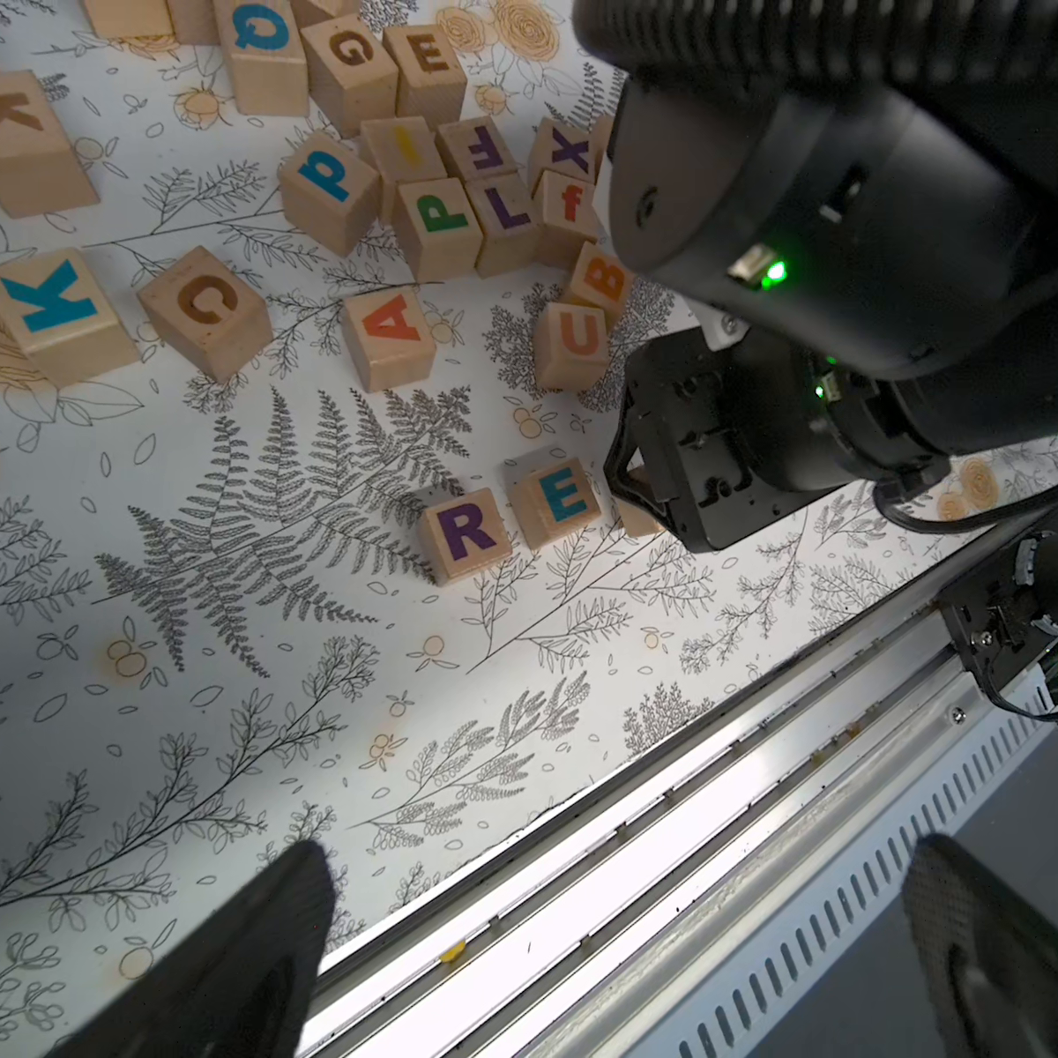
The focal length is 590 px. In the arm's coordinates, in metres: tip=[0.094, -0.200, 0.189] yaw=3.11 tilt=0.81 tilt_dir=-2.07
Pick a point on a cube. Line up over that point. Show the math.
Cube: at (48, 299)
Spot straight below the gripper: (435, 747)
Gap right in the picture: about -0.143 m
Gap up in the picture: about 0.146 m
Picture right, in the arm's axes = (cos(yaw), sin(yaw)) = (cos(3.11), sin(3.11)) = (-1.000, 0.032)
Picture up, in the arm's axes = (-sin(yaw), cos(yaw)) = (-0.032, -1.000)
Move = gap right * picture right + gap up * picture up = -0.143 * (-1.000, 0.032) + 0.146 * (-0.032, -1.000) = (0.138, -0.151) m
New position = tip + move = (0.094, -0.200) + (0.138, -0.151) = (0.232, -0.351) m
Distance to move = sqrt(0.138^2 + (-0.151)^2) = 0.205 m
Already lined up (within 0.02 m)? 0.205 >= 0.02, so no
